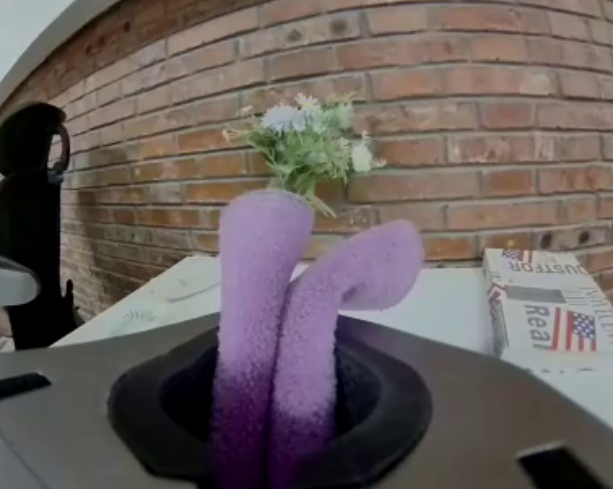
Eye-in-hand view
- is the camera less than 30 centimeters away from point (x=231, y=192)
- Nope.
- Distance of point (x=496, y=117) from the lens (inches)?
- 13.2 inches.
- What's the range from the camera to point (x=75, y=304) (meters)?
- 0.917 meters.
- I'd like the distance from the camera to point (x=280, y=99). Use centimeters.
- 39.6 centimeters.
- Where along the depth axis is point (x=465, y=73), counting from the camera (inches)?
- 12.5 inches.
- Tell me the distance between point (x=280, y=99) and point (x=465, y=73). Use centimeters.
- 33.6 centimeters.
